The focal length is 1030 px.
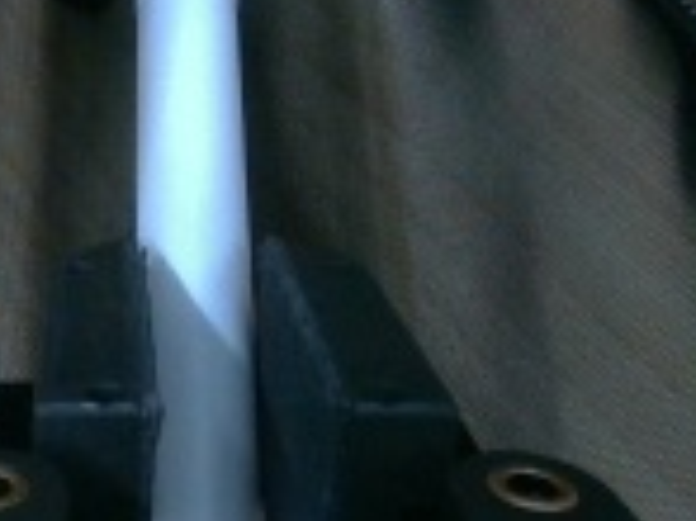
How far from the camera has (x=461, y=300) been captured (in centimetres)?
16.2

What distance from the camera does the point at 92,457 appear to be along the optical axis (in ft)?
0.241

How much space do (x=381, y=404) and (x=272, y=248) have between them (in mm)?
28

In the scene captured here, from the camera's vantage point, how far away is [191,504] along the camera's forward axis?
91 millimetres

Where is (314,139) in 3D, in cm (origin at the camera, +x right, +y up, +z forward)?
(-0.6, 1.9, 16.7)

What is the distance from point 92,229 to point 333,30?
0.169ft

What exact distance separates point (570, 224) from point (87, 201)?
2.90 inches

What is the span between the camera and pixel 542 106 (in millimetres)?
173

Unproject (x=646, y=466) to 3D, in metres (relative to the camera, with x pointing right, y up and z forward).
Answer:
(0.041, -0.029, 0.159)

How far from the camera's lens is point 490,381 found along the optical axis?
15.9cm

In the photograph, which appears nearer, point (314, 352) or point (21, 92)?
point (314, 352)

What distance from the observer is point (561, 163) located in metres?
0.171

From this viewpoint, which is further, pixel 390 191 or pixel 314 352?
pixel 390 191

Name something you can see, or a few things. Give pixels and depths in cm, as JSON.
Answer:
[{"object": "case", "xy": [561, 120], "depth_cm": 17.3}, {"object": "white pen", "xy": [196, 163], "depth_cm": 11.1}]

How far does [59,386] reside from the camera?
0.075 metres

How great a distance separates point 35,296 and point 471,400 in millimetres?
66

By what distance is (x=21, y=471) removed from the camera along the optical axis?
0.230 ft
